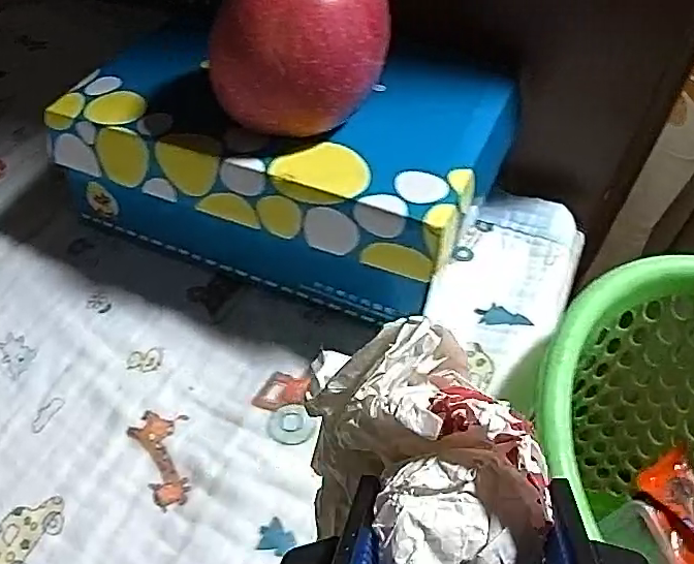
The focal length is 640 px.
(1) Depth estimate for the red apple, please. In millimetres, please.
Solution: 248 millimeters
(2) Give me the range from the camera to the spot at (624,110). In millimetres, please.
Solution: 348 millimeters
